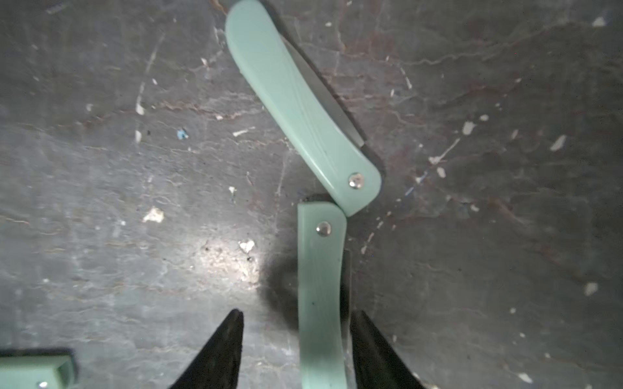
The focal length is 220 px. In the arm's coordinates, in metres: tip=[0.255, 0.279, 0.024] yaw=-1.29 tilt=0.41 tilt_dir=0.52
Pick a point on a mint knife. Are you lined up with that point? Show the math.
Mint knife: pixel (320, 303)
Where the gripper would land: (303, 308)
Gap right in the picture ≈ 0.008 m
Gap up in the picture ≈ 0.002 m
Picture right, in the arm's axes = (cos(yaw), sin(yaw)) = (cos(-1.29), sin(-1.29)) = (0.277, -0.961)
Picture up, in the arm's axes = (-sin(yaw), cos(yaw)) = (0.961, 0.277)
Move = gap right × picture right + gap up × picture up = 0.008 × (0.277, -0.961) + 0.002 × (0.961, 0.277) = (0.004, -0.007) m
Target = tip + move = (0.255, 0.279) + (0.004, -0.007) = (0.259, 0.272) m
Distance to move = √(0.004² + (-0.007)²) = 0.008 m
Lined up (within 0.02 m)? 0.008 < 0.02, so yes
